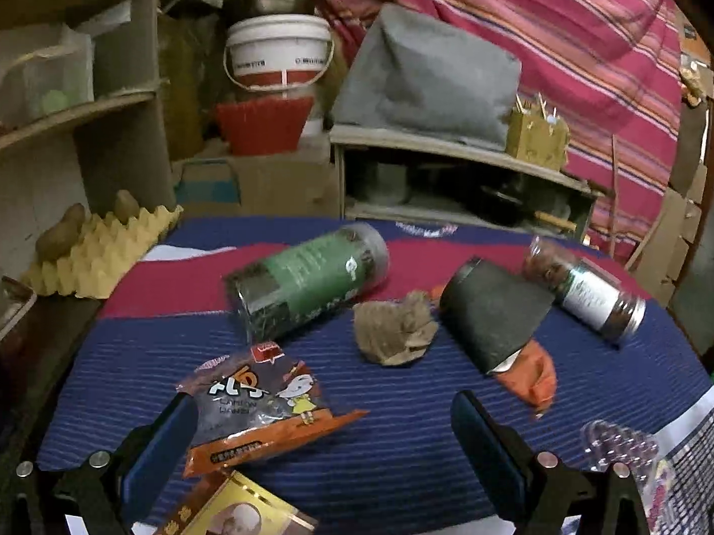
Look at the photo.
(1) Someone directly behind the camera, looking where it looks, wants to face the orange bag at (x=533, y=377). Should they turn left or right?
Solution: right
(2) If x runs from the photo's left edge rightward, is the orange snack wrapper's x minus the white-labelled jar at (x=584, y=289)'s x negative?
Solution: yes
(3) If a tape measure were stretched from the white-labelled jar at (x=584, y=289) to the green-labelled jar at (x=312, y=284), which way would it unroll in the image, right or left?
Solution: left
